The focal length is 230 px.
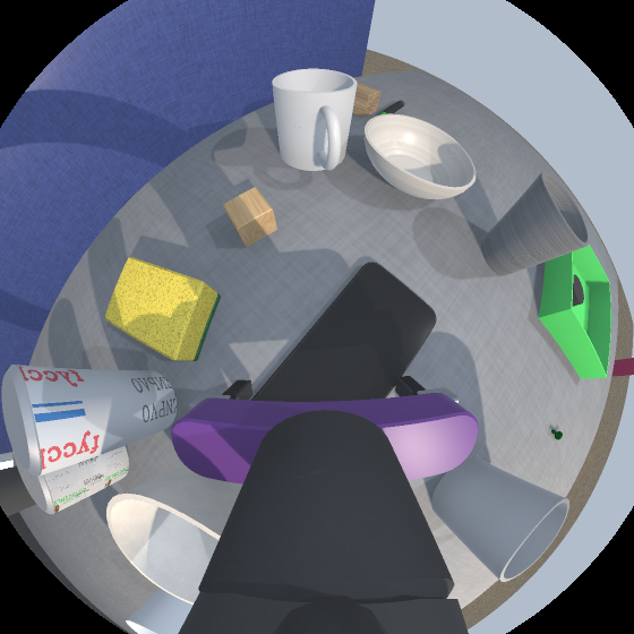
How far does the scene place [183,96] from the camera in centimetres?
23.3

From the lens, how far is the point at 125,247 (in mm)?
183

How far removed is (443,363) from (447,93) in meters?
0.598

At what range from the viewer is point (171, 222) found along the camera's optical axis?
0.189 meters

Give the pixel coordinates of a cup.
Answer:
(185,502)

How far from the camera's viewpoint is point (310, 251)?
0.606 ft

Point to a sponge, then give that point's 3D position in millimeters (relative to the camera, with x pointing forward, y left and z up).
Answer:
(163,309), at (136, 107, 5)

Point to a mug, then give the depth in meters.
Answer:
(480,497), 0.099 meters

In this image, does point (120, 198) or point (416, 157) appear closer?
point (416, 157)

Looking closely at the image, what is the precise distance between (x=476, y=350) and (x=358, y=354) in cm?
11.6

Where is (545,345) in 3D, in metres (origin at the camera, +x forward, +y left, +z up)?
(0.176, -0.273, -0.035)

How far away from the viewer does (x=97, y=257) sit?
180 mm

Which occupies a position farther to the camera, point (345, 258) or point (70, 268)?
point (70, 268)

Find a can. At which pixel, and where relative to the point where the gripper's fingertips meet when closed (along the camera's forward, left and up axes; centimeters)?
(94,404), offset (-8.7, 11.8, 0.6)

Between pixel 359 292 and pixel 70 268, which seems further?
pixel 70 268

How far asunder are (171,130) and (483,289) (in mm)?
572

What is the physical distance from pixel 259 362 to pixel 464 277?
198 millimetres

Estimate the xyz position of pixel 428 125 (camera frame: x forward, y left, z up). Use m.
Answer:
(0.173, -0.126, 0.216)

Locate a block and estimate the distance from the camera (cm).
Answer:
(250, 216), 15.6 cm

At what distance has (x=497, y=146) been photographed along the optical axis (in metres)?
0.245

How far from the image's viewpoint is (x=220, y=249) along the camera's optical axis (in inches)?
7.21

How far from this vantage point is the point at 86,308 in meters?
0.168

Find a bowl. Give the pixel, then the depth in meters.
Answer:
(418, 156), 0.206 meters
